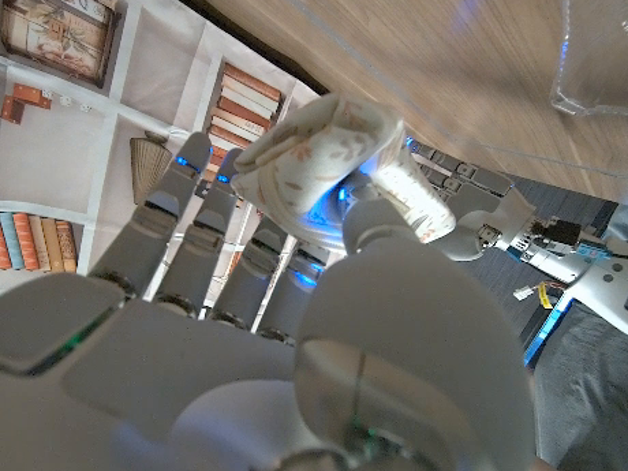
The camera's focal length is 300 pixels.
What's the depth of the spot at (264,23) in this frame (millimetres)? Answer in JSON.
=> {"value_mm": 521}
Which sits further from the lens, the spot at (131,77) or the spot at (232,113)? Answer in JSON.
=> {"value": "spot at (232,113)"}
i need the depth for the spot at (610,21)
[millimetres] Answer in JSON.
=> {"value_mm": 261}
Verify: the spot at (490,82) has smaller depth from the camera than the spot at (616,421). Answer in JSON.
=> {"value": true}
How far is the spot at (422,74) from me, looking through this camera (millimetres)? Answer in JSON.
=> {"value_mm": 480}
